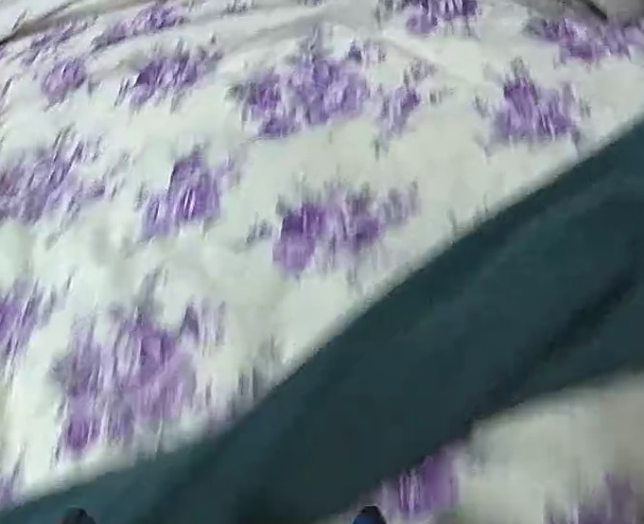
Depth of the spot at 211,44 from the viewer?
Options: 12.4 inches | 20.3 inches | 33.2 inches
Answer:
12.4 inches
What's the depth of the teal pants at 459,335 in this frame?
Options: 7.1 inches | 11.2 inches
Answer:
7.1 inches
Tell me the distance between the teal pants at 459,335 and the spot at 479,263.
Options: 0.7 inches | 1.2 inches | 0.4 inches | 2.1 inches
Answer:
1.2 inches
